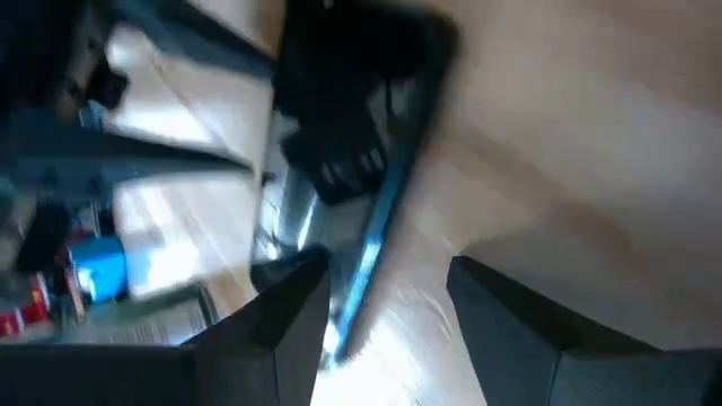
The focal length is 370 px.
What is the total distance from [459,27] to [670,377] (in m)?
0.081

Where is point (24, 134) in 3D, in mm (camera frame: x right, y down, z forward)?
(-113, -24, 121)

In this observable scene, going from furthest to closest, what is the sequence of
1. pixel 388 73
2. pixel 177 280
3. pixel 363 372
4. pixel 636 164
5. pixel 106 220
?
pixel 106 220
pixel 177 280
pixel 363 372
pixel 388 73
pixel 636 164

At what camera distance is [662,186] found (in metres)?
0.067

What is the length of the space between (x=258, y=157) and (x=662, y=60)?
15.4 centimetres

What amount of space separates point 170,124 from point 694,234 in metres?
0.294

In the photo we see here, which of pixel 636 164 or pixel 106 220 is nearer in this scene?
pixel 636 164

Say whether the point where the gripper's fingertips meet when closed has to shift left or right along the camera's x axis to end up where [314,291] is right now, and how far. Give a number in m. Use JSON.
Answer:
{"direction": "left", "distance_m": 0.021}

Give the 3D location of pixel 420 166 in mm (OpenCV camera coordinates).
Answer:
(17, -12, 107)

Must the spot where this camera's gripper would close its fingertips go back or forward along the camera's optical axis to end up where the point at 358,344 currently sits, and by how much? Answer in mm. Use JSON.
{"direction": "forward", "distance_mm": 41}

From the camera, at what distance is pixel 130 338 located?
25.1cm

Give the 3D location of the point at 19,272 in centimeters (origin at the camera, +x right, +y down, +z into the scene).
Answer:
(-14.5, 2.8, 15.3)

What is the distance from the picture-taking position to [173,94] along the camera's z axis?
251mm

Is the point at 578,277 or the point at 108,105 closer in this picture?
the point at 578,277

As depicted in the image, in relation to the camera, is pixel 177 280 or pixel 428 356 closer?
pixel 428 356

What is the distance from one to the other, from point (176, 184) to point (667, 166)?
30.4 centimetres

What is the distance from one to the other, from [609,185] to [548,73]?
26 millimetres

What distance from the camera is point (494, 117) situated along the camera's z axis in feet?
0.287

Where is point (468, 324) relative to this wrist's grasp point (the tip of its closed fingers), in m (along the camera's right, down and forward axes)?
(0.016, 0.011, -0.018)

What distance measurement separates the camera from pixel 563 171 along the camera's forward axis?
0.079 metres

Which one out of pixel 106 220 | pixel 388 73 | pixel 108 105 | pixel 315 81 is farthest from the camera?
pixel 106 220

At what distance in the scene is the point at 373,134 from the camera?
0.373 feet

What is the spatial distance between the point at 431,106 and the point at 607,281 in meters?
0.059

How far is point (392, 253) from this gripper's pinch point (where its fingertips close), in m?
0.015

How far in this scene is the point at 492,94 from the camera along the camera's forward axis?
3.41 inches

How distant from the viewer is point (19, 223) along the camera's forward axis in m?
0.141

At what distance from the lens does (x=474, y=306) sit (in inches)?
3.45
